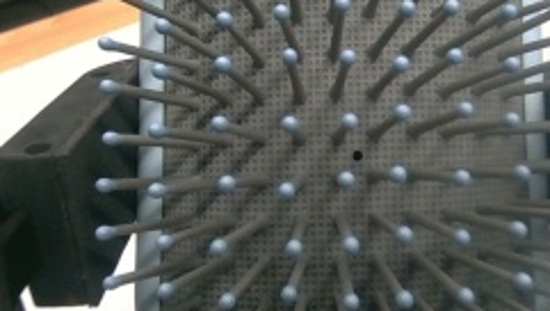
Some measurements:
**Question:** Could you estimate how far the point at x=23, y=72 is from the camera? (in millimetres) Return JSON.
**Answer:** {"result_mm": 368}

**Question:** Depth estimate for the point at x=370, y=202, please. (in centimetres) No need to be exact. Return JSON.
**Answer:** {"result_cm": 9}

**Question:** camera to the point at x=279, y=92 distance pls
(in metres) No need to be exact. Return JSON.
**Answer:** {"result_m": 0.09}

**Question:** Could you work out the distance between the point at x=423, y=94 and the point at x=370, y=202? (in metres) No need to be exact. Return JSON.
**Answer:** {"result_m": 0.02}

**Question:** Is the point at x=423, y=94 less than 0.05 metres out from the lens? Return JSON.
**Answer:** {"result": false}

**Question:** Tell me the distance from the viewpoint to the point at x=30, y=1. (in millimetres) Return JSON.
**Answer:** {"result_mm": 1970}

